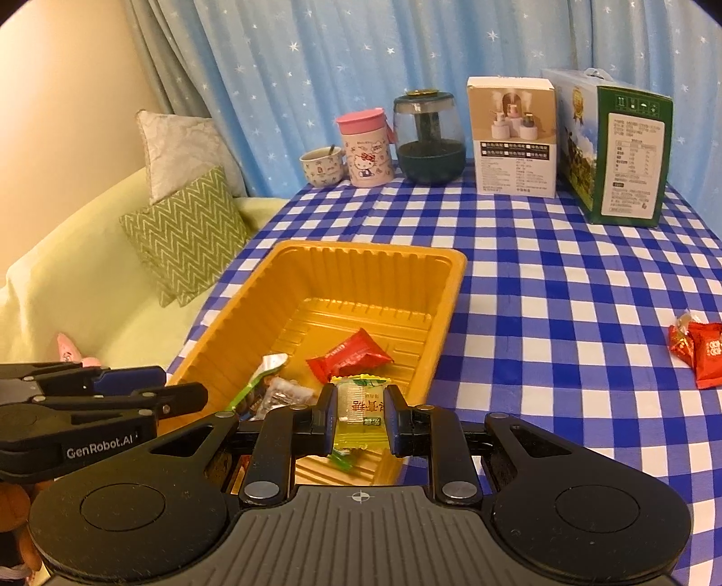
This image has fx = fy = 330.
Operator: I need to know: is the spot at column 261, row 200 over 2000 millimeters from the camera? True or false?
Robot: False
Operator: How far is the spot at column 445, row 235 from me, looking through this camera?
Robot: About 438 millimeters
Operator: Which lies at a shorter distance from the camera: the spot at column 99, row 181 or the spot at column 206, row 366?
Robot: The spot at column 206, row 366
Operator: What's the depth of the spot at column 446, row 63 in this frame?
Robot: About 620 millimeters
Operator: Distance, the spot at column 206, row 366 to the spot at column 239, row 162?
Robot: About 1193 millimeters
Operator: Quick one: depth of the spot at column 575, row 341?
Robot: About 279 millimeters
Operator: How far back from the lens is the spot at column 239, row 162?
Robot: About 1223 millimeters
